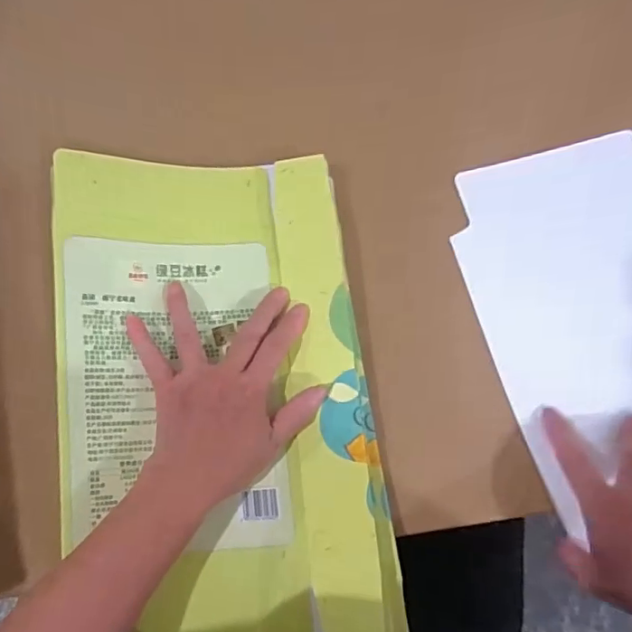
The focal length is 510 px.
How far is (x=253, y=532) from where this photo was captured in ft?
1.182

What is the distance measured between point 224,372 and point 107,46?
12.03 inches

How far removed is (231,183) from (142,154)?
4.05 inches

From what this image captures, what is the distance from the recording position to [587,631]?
3.684 feet

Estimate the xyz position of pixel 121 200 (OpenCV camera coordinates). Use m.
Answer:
(-0.155, -0.090, 0.404)

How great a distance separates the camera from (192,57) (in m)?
0.498

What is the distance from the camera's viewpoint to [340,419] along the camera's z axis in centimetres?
39.0

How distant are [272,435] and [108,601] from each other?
0.157 metres

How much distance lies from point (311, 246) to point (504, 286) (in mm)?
167

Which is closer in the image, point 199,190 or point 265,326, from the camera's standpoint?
point 265,326

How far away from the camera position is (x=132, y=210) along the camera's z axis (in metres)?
0.408

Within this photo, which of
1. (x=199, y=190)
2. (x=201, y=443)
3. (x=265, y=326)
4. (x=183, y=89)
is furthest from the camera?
(x=183, y=89)

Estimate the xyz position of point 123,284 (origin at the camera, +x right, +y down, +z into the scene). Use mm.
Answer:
(-151, -25, 388)

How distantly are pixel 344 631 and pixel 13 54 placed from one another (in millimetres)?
510

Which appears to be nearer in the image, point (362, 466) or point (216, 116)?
point (362, 466)

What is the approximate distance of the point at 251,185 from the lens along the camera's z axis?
45.3 cm

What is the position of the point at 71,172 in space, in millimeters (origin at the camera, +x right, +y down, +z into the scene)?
(-186, -108, 385)

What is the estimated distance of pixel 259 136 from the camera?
0.538 metres

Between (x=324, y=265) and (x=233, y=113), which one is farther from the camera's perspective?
(x=233, y=113)

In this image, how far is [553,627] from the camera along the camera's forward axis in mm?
1046

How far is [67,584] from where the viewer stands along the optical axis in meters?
0.285

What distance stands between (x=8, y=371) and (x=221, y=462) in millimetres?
193

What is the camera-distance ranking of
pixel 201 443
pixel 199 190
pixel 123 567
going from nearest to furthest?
pixel 123 567 → pixel 201 443 → pixel 199 190
